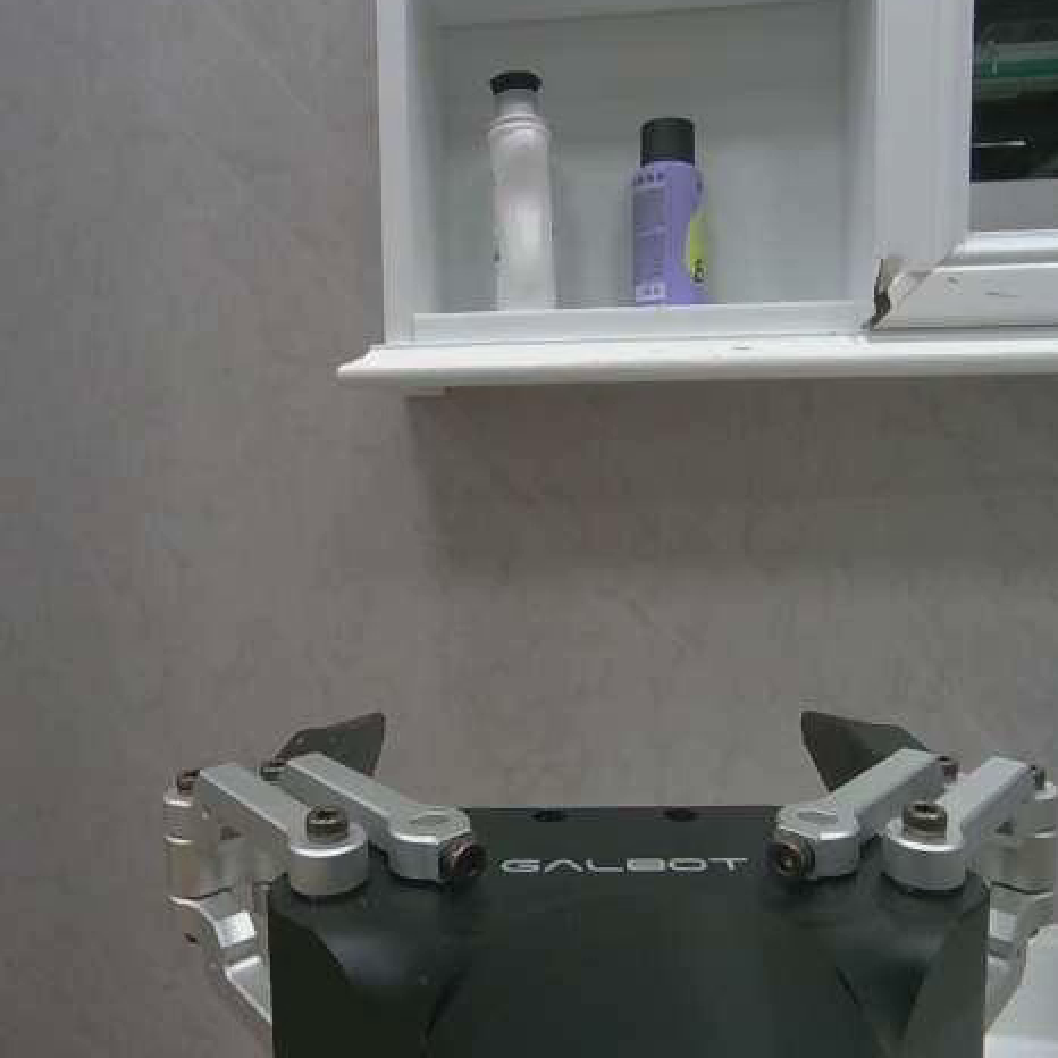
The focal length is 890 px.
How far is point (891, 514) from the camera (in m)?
0.597
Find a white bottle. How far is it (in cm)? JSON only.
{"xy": [521, 191], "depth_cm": 54.3}
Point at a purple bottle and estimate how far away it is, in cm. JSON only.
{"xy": [668, 210], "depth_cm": 54.7}
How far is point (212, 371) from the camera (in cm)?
65.7
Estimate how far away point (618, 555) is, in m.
0.625
